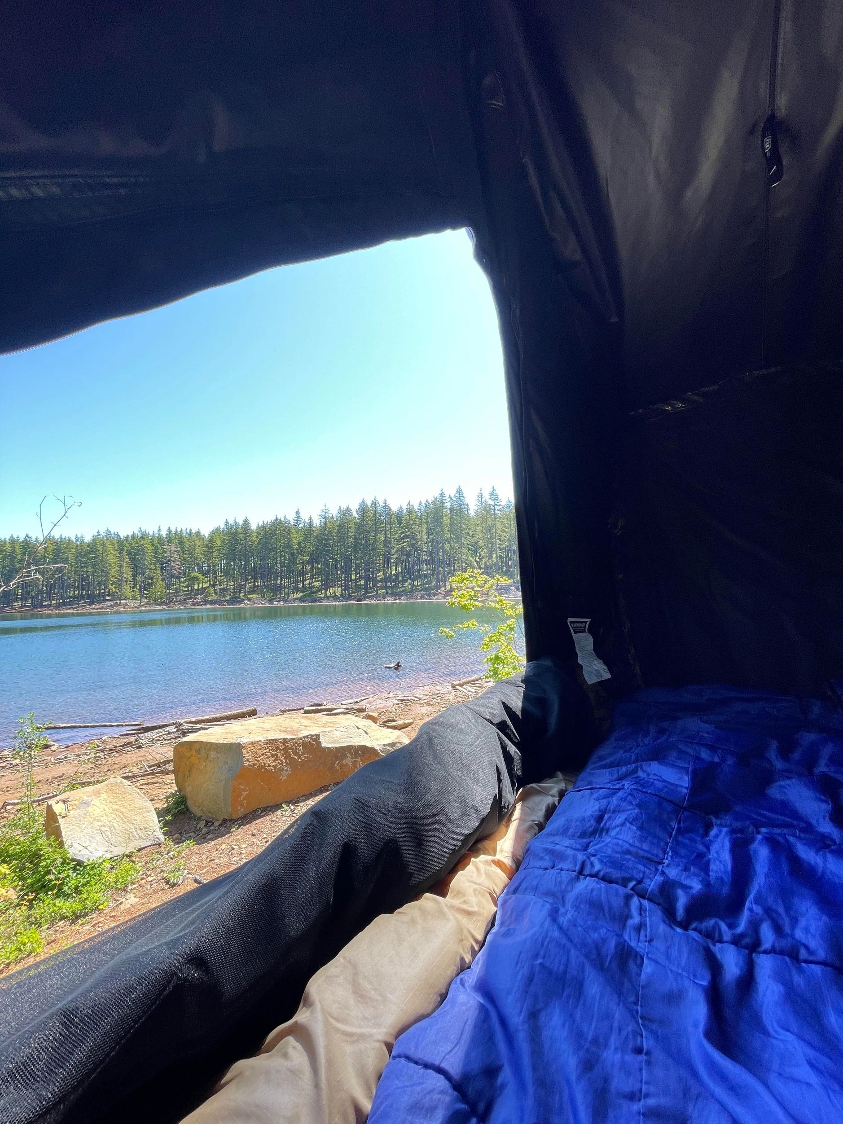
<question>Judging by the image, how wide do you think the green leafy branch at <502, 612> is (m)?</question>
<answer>0.58 meters.</answer>
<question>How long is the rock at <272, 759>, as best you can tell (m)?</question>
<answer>1.36 meters.</answer>
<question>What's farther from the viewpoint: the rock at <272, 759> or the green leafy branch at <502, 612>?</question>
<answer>The green leafy branch.</answer>
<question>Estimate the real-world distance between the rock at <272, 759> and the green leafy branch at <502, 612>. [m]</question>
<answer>1.91 meters.</answer>
